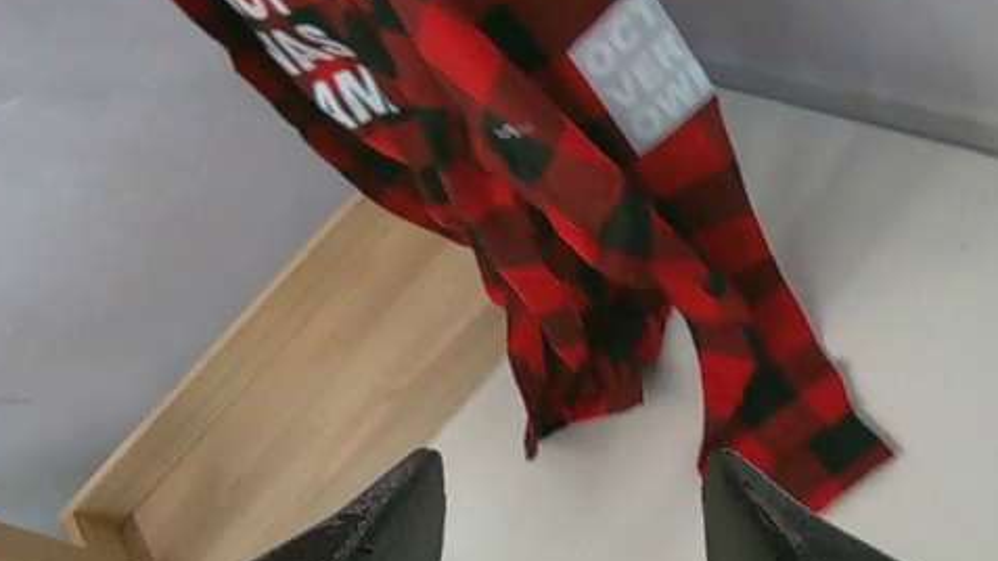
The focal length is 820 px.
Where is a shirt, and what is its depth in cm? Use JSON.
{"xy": [452, 28], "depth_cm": 32.3}
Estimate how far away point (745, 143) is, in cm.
65.0
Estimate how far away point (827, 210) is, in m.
0.58
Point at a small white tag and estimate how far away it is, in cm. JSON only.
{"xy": [632, 57], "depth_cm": 37.8}
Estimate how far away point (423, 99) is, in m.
0.40
